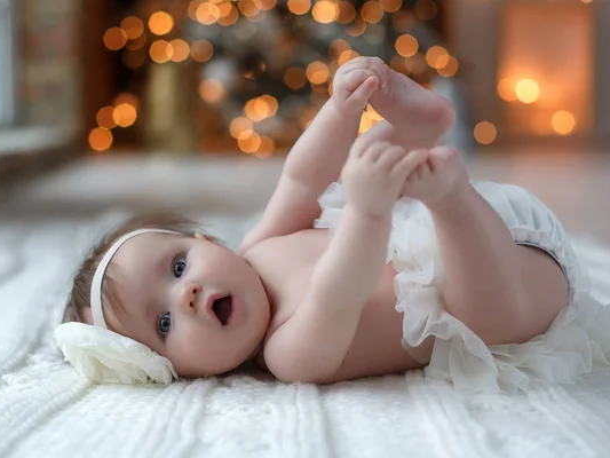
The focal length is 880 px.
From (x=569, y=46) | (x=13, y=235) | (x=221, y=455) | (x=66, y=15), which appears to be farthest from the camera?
(x=569, y=46)

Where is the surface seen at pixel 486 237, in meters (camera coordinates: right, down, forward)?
(0.16, 0.01, 0.76)

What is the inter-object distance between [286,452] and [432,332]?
224mm

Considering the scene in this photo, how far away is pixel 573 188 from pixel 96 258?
2.10 meters

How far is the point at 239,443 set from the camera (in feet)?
2.08

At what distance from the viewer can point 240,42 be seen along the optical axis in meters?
4.28

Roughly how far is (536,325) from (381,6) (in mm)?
3736

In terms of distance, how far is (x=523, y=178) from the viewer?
116 inches

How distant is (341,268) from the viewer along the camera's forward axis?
2.36 feet

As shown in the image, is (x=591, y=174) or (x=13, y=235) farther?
(x=591, y=174)

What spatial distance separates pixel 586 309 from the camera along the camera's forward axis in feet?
2.97

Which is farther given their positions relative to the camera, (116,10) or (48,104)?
(116,10)

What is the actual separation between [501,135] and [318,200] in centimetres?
393

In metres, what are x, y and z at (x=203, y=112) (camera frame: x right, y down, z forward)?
(-0.50, -0.57, 4.32)

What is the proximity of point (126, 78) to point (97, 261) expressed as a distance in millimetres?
3892

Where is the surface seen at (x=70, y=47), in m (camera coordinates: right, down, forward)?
(-1.06, -0.82, 3.97)

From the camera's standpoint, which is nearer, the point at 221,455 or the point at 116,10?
the point at 221,455

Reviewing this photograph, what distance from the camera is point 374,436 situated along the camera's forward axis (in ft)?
2.11

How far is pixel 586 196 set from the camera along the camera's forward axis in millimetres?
2491

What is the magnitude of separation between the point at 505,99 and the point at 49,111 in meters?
2.37

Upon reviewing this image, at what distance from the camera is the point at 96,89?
448 centimetres

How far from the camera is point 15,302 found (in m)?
1.14

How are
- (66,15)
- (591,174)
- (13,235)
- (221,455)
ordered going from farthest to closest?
(66,15), (591,174), (13,235), (221,455)
